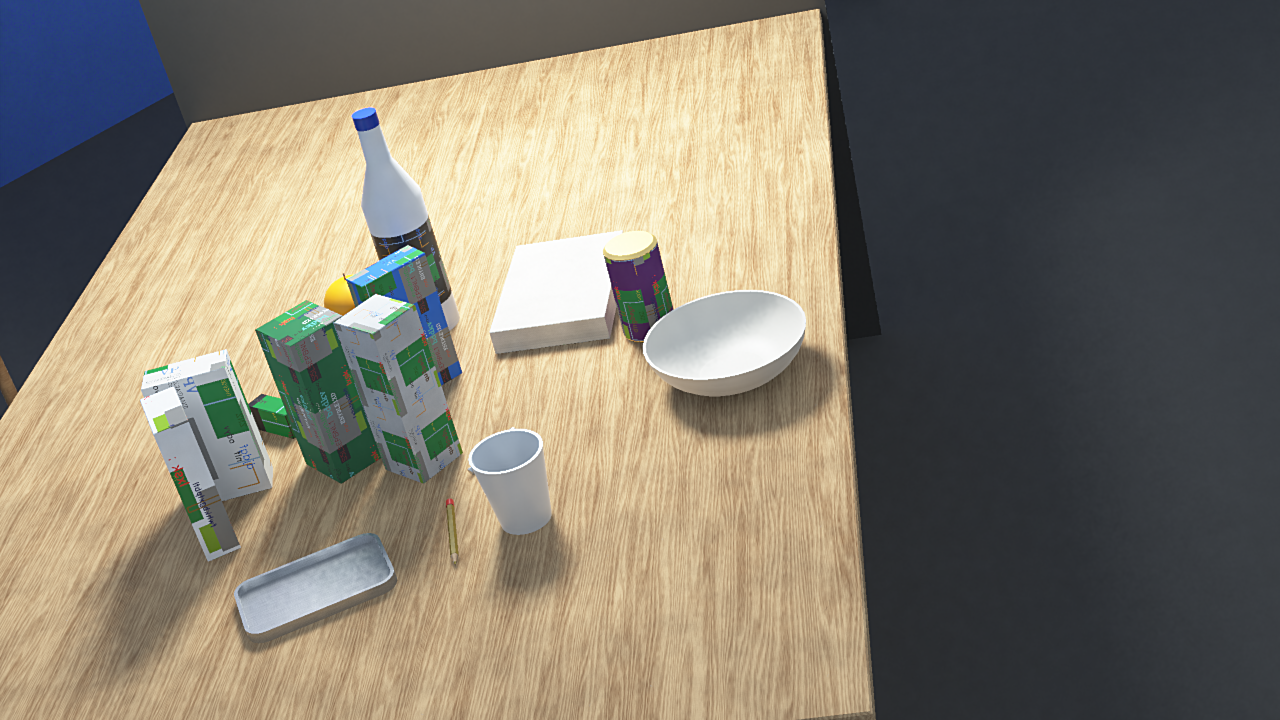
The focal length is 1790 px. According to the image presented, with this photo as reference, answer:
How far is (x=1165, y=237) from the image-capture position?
3.343 m

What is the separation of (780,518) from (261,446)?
0.634 m

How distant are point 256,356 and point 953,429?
1.211 meters

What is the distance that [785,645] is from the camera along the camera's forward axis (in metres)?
1.633

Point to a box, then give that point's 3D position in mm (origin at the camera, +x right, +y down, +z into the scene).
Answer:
(555,295), at (-106, -81, 2229)

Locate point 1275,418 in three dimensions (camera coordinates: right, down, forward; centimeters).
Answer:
(100.0, 9.2, 280.9)

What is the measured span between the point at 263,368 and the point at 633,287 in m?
0.526

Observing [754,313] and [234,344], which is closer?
[754,313]

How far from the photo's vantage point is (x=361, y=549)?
1.903 m

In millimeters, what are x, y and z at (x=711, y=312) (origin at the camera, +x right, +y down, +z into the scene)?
(84, -56, 2103)

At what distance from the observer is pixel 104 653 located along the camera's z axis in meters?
1.849

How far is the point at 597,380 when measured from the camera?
2.098m

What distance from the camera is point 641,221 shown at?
242.4 cm

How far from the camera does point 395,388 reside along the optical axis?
1929 mm

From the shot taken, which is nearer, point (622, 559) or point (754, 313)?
point (622, 559)

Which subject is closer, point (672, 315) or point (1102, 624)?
point (672, 315)

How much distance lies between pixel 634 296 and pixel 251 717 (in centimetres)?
68.4

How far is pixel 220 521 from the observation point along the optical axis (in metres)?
1.937
